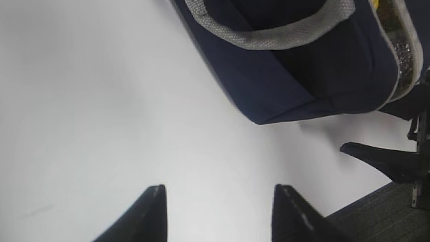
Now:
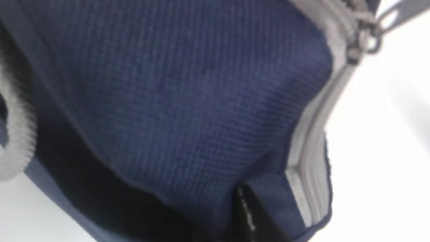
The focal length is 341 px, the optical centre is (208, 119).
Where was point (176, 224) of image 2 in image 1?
on the gripper
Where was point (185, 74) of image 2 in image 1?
out of view
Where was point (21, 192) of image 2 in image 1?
[147, 4]
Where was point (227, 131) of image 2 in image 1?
out of view
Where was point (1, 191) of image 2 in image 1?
out of view
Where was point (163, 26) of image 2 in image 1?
out of view
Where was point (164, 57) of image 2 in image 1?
out of view
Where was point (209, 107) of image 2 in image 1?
out of view
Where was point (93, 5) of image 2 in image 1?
out of view
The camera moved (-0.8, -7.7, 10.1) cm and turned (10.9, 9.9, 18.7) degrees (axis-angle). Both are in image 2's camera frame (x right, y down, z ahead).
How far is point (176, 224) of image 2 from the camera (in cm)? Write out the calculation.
Match in image 1: it moves with the camera, so can't triangulate
Depth ≈ 9.0 cm
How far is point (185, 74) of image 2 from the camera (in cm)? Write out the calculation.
Match in image 1: out of view, so can't triangulate
Depth ≈ 8.4 cm
